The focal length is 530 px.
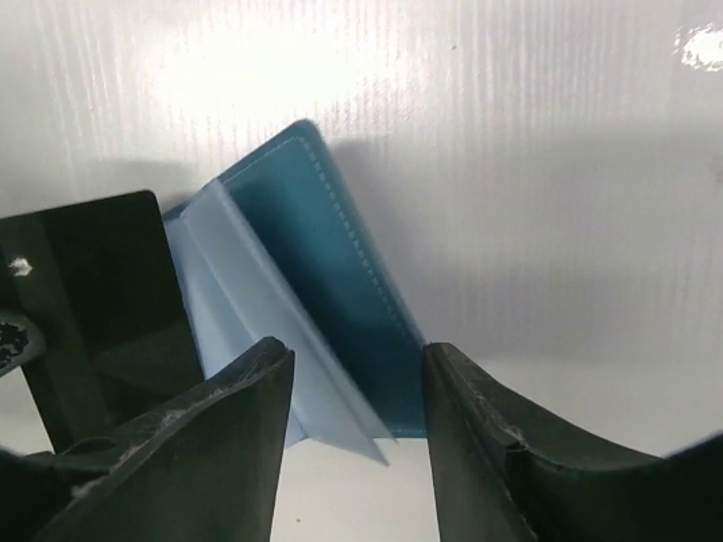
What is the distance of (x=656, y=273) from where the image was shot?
0.187 meters

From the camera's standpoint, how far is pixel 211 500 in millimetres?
74

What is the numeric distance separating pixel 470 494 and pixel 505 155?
12.7 centimetres

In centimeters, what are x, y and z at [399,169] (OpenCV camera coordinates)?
(1.3, -3.5, 18.5)

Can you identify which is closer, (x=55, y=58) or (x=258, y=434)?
(x=258, y=434)

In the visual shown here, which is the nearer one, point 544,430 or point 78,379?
point 544,430

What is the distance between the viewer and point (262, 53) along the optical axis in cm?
18.1

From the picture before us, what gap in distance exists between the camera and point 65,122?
0.194 m

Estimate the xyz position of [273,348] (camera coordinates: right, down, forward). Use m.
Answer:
(-0.022, 0.020, 0.130)

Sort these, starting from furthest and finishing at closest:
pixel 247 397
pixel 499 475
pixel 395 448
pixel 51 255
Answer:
pixel 395 448
pixel 51 255
pixel 247 397
pixel 499 475

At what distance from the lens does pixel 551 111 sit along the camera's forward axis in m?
0.177

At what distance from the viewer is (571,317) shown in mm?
193

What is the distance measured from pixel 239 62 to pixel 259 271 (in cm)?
7.6

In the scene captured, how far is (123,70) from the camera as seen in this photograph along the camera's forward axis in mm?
187

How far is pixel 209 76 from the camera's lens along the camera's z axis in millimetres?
184

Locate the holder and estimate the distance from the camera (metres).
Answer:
(327, 260), 0.160 metres

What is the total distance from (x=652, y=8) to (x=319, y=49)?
10.8 centimetres

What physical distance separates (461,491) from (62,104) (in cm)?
19.0
